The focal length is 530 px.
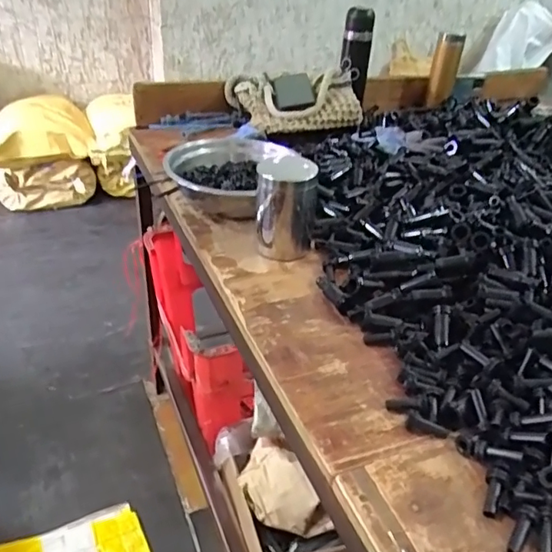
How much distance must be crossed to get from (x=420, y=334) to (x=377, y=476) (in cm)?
17.5

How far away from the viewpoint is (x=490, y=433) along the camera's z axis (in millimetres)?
468

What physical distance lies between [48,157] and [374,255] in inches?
71.96

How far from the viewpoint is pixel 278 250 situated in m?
0.724

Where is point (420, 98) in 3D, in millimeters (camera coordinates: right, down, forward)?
(354, -435, 1310)

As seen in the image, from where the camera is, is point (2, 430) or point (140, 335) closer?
point (2, 430)

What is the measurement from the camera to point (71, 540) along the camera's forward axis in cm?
108.8

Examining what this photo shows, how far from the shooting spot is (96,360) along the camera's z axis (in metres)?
1.561

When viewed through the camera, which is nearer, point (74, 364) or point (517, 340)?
point (517, 340)

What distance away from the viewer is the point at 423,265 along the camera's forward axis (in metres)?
0.642

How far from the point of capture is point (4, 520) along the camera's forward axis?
3.908 feet

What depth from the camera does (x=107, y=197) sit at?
2321 millimetres

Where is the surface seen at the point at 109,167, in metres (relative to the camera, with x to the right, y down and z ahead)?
(-0.702, -0.456, 2.254)

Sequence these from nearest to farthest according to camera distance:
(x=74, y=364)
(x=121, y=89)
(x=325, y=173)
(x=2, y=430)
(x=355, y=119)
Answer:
1. (x=325, y=173)
2. (x=355, y=119)
3. (x=2, y=430)
4. (x=74, y=364)
5. (x=121, y=89)

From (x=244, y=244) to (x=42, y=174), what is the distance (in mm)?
1717

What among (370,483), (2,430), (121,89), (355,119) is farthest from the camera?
(121,89)

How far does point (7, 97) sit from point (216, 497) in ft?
7.138

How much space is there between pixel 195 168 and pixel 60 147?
4.875ft

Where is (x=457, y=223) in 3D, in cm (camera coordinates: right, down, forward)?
(23.3, -6.8, 68.9)

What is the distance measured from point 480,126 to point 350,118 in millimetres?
242

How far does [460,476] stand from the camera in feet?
1.475

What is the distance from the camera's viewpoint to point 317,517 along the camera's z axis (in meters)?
0.925

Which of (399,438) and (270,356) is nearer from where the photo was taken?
(399,438)
